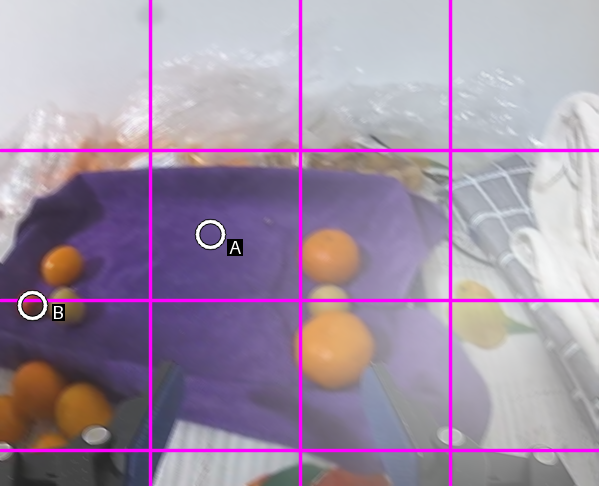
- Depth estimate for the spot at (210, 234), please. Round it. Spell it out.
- twenty-eight centimetres
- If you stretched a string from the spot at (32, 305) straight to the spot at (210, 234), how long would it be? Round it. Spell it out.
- sixteen centimetres
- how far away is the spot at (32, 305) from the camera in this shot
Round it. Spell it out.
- twenty centimetres
